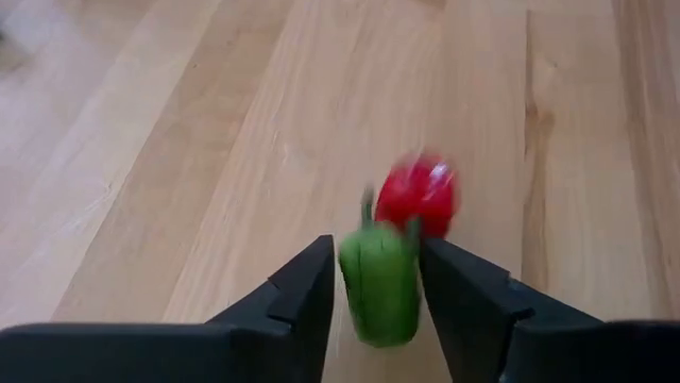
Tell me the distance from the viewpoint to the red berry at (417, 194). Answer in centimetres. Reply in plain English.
Along the camera's viewing axis, the red berry at (417, 194) is 11.3 cm out.
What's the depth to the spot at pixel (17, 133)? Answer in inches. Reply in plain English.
Measured from the camera, the spot at pixel (17, 133) is 7.2 in away.
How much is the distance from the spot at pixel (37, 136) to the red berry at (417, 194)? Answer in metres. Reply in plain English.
The 3D distance between the spot at pixel (37, 136) and the red berry at (417, 194) comes to 0.200 m.
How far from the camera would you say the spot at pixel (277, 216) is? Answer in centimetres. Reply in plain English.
From the viewpoint of this photo, the spot at pixel (277, 216) is 15.3 cm away.
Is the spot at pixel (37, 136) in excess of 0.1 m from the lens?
Yep.
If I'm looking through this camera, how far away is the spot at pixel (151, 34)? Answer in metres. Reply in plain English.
The distance from the camera to the spot at pixel (151, 34) is 0.211 m.
